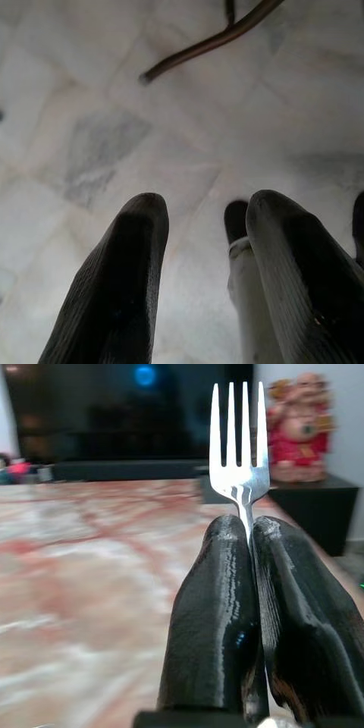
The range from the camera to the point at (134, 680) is 8.4 inches.
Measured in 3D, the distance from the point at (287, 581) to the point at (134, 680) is 7.2 inches.
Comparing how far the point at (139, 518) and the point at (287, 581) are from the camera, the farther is the point at (139, 518).
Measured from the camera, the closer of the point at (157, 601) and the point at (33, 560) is the point at (157, 601).
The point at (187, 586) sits 2.7 inches from the camera.
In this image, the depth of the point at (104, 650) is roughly 9.5 inches.
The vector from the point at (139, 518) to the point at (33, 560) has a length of 7.0 inches.
